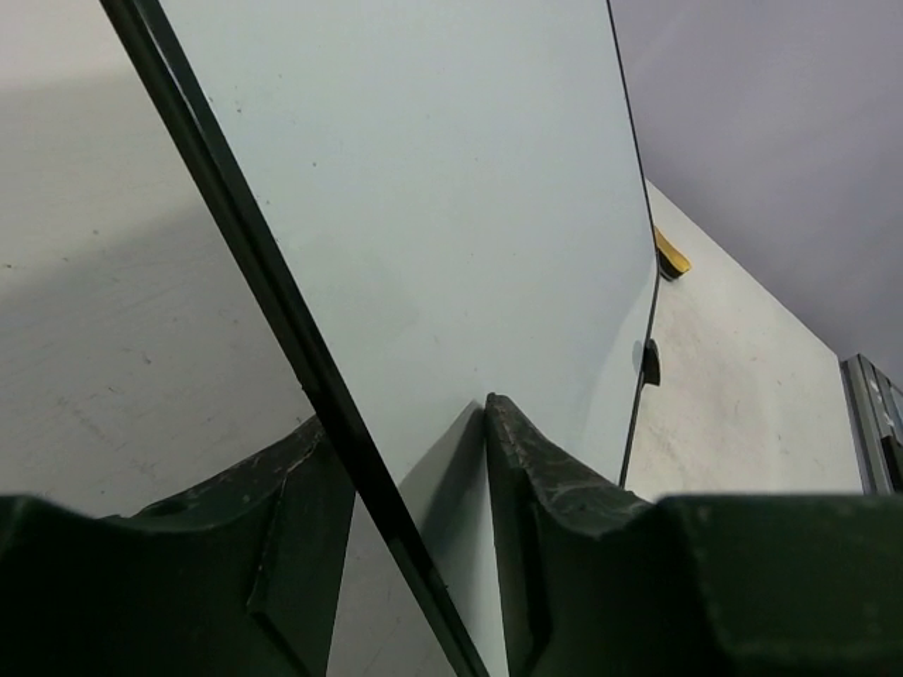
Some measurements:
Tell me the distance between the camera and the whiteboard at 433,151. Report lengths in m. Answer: About 0.148 m.
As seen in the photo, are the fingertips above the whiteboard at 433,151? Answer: No.
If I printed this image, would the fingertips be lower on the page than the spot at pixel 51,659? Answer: No.
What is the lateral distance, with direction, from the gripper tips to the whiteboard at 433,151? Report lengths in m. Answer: 0.003 m to the right.
